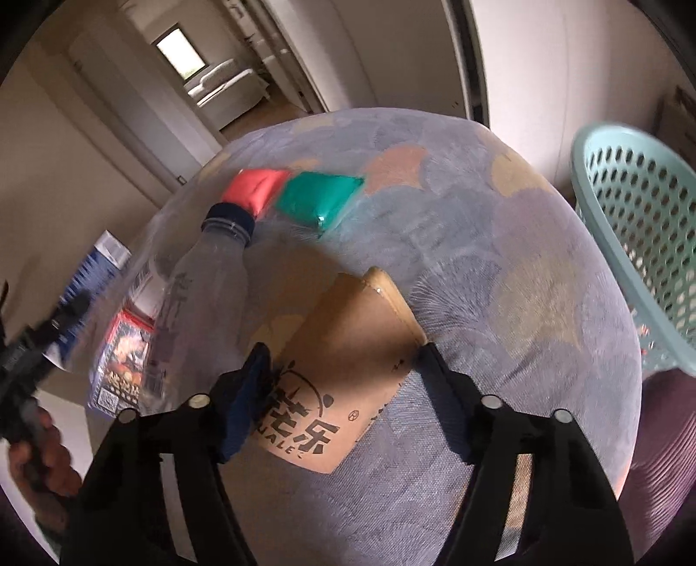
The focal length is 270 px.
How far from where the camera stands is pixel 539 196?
131 millimetres

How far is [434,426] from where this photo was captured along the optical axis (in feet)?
0.346

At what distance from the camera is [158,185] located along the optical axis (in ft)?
3.297

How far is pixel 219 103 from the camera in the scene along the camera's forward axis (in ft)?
8.701

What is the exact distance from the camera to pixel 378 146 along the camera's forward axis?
0.658 ft

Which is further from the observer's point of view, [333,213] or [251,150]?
[251,150]

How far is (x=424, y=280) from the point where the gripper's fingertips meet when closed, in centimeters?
5.6

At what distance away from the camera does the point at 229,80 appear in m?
2.997

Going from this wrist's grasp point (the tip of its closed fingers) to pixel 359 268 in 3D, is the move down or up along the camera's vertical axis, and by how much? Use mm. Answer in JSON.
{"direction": "up", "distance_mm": 45}

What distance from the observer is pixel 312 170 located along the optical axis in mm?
218

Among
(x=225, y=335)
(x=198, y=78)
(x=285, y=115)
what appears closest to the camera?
(x=225, y=335)

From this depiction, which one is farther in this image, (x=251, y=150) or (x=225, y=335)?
(x=251, y=150)

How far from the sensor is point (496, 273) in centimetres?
12.5

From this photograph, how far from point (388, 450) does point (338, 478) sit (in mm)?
30

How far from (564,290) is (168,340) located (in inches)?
8.76

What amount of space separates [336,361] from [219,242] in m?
0.122

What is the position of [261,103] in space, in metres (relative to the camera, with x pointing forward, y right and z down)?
(2.952, -1.184, -2.457)

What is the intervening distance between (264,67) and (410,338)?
441.3 centimetres

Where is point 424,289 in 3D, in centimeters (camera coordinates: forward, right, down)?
(13.6, 4.0, 0.4)

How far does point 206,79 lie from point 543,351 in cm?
499.4

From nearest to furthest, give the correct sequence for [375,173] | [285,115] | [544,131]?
1. [375,173]
2. [544,131]
3. [285,115]

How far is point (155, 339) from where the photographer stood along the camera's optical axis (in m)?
0.135

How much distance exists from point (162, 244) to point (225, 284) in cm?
19.3

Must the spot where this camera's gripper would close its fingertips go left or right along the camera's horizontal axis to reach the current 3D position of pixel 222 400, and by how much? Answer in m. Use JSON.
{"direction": "left", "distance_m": 0.041}

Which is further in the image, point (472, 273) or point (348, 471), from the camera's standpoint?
point (472, 273)

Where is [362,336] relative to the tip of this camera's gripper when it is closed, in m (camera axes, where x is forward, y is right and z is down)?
(-0.029, 0.005, -0.016)

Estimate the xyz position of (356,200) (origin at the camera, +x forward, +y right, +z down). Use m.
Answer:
(0.182, 0.006, -0.058)
